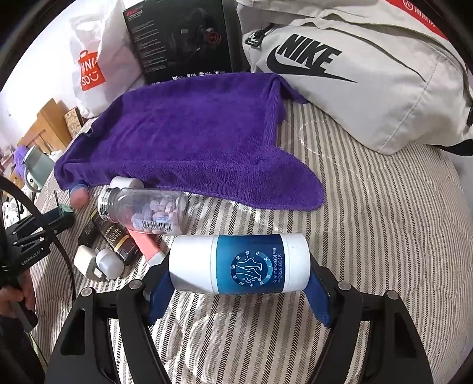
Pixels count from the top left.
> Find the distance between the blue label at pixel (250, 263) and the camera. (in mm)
About 85 mm from the camera.
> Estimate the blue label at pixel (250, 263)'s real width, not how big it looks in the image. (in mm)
About 34 mm.
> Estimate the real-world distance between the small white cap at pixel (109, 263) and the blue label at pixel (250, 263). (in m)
They're about 0.131 m apart.
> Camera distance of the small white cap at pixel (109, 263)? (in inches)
It's about 4.9 in away.
